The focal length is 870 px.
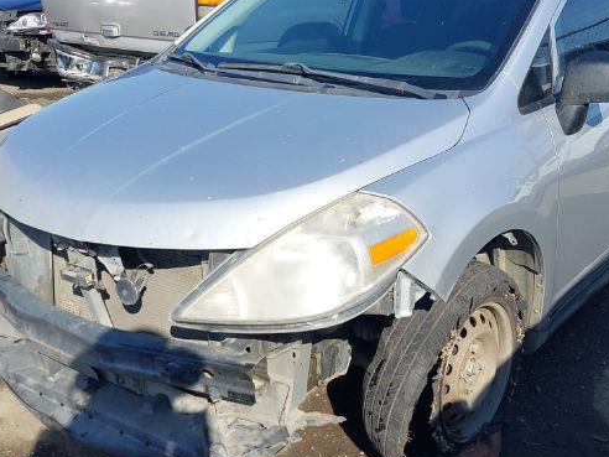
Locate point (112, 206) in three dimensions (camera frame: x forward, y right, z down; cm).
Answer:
(257, -56, -7)

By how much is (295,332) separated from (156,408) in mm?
590

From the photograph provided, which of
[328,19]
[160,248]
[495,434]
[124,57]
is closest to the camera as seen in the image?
[160,248]

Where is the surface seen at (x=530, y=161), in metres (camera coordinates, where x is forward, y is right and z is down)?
(2.99, 0.79, -0.23)

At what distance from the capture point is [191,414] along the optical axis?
2.66 metres

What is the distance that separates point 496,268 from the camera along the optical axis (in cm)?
303

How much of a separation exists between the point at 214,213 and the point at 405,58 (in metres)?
1.24

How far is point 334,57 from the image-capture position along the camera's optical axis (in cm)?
349

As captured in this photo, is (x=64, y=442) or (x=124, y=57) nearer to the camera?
(x=64, y=442)

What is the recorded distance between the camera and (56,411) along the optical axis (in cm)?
289

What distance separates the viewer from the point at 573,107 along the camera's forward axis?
3197 mm

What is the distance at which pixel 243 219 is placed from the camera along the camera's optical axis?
2.44 m

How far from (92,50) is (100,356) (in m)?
5.80

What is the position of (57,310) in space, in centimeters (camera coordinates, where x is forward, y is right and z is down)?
(283, -79, 26)

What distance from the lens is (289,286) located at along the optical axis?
241cm

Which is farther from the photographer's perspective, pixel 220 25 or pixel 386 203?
pixel 220 25

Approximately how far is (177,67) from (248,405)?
66.3 inches

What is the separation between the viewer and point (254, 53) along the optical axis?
3685mm

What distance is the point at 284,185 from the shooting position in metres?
2.51

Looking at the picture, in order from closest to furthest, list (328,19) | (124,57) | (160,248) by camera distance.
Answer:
(160,248) → (328,19) → (124,57)

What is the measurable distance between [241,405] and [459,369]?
80cm

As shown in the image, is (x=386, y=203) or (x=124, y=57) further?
(x=124, y=57)

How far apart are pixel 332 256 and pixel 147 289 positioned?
0.65 meters
